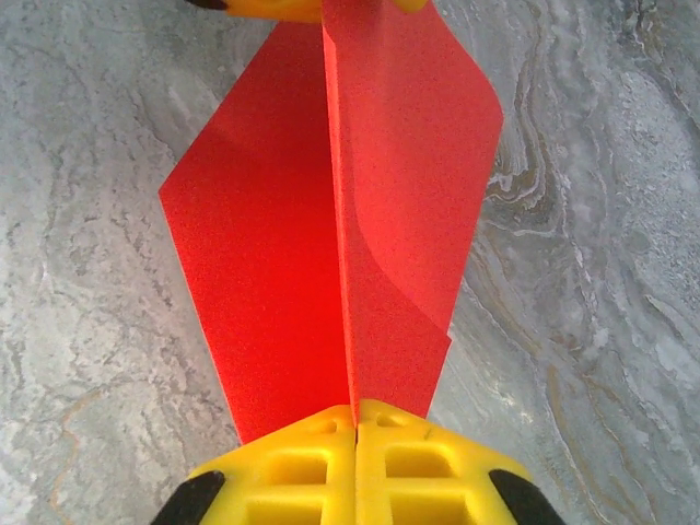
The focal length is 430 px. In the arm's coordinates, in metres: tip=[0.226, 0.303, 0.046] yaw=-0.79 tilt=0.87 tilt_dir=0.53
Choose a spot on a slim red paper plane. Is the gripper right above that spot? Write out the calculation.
Slim red paper plane: pixel (322, 202)
Where the gripper would land: (326, 428)
Gap right in the image ≈ -0.005 m
Gap up in the image ≈ 0.066 m
Image right, in the arm's axes = (cos(yaw), sin(yaw)) = (cos(-0.79), sin(-0.79)) = (0.704, -0.710)
Image up, in the arm's axes = (-sin(yaw), cos(yaw)) = (0.710, 0.704)
Move = gap right × image right + gap up × image up = -0.005 × (0.704, -0.710) + 0.066 × (0.710, 0.704) = (0.043, 0.050) m
New position = tip + move = (0.226, 0.303) + (0.043, 0.050) = (0.269, 0.353) m
Length of the move = √(0.043² + 0.050²) = 0.066 m
Lined up (within 0.02 m)? 0.066 ≥ 0.02, so no
